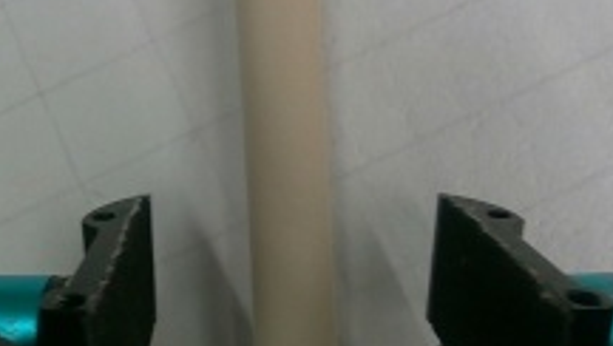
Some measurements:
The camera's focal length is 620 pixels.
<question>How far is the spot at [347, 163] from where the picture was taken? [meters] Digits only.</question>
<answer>0.117</answer>
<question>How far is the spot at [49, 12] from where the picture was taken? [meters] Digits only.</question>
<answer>0.117</answer>
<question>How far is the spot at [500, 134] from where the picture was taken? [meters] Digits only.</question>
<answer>0.120</answer>
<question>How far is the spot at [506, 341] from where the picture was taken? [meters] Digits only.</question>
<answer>0.075</answer>
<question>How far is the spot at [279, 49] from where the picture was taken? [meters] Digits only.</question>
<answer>0.118</answer>
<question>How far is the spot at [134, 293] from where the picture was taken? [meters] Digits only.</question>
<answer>0.081</answer>
